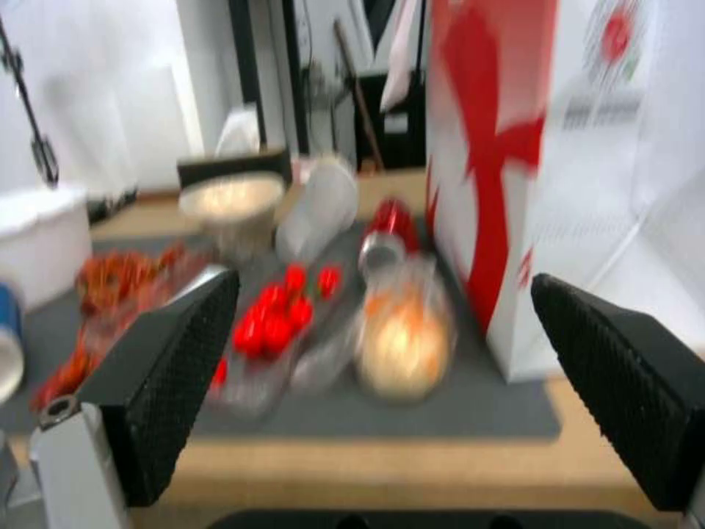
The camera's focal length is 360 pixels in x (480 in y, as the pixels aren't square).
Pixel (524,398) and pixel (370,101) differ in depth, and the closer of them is pixel (524,398).
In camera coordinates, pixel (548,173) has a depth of 24 centimeters.
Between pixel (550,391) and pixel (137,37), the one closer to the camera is pixel (550,391).
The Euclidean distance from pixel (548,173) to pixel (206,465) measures 29 centimeters.
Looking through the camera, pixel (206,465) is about 27 centimeters away.
